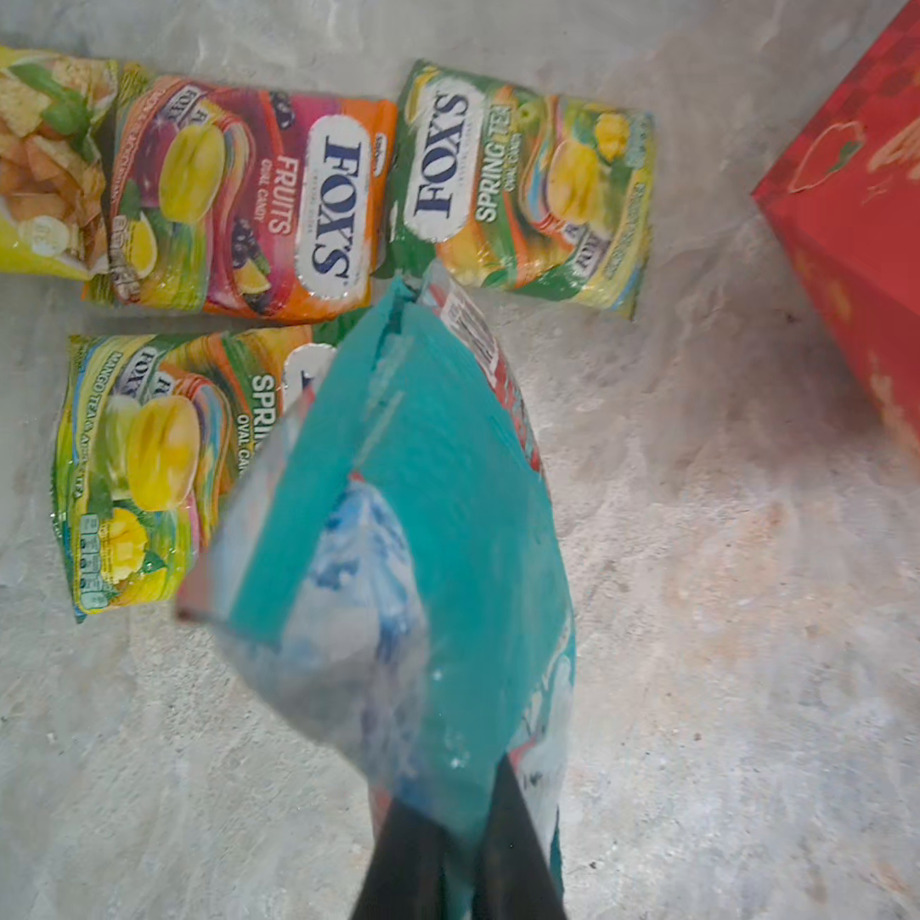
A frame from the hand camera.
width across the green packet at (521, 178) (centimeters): 14.2
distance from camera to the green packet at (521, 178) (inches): 11.9
